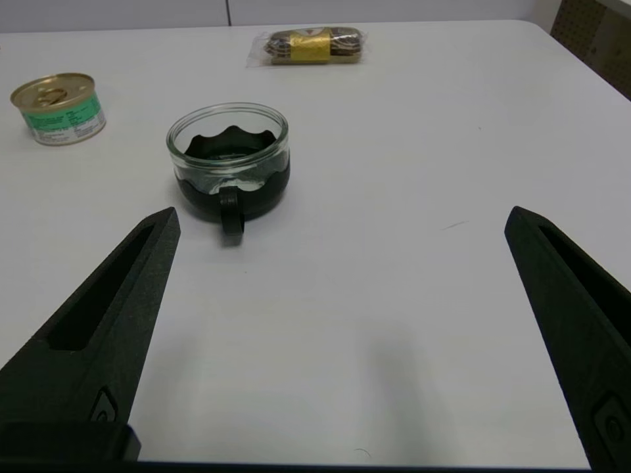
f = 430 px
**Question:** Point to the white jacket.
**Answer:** The camera can't see the white jacket from here.

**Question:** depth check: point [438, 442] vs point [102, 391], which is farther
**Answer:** Point [438, 442] is the farther one.

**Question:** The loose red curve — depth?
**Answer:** There isn't a loose red curve in this view.

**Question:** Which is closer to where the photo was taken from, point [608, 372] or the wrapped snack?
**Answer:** It looks like point [608, 372] is nearer.

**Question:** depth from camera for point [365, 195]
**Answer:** Around 33.6 centimeters.

